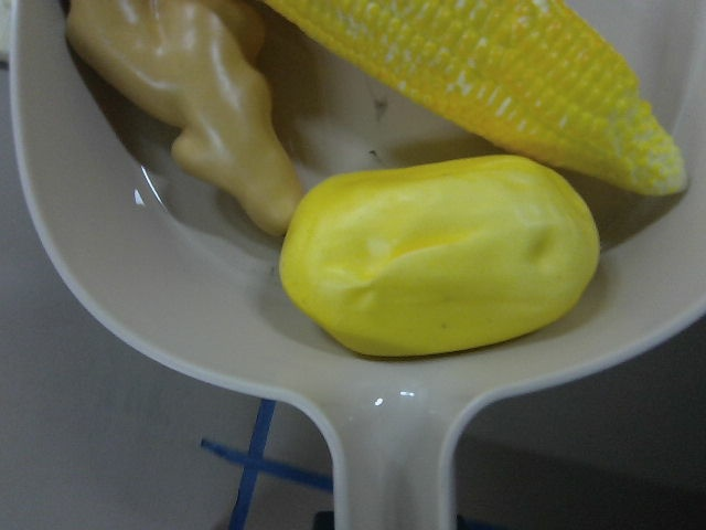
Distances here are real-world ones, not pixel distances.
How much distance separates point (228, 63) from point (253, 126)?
0.069 ft

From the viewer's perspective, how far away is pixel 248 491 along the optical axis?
328 mm

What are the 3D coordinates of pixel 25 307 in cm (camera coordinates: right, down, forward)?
(-23.8, 2.9, 37.1)

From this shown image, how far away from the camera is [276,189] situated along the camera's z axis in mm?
171

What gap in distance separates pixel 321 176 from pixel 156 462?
0.25 meters

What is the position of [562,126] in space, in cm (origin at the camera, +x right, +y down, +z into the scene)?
(5.9, -4.0, 14.6)

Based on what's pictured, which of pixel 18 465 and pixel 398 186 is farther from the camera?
pixel 18 465

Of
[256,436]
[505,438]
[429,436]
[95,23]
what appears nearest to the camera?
[429,436]

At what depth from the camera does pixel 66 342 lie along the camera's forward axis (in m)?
0.36

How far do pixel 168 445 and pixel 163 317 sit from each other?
0.22 meters

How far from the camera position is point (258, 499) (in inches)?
12.88

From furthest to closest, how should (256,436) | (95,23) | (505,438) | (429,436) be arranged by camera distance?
(256,436) → (505,438) → (95,23) → (429,436)

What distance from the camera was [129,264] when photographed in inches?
6.62

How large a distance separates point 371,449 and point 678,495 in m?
0.26

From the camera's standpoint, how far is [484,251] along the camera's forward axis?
0.436ft

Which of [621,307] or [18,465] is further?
[18,465]

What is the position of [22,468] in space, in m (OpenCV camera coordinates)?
(-0.230, 0.140, 0.355)

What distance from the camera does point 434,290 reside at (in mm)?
136

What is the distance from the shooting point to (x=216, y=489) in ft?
1.09

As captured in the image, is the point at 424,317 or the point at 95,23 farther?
the point at 95,23

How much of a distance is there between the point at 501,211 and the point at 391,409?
0.194 feet

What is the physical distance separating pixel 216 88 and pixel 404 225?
80 millimetres

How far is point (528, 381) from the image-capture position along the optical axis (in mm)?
124
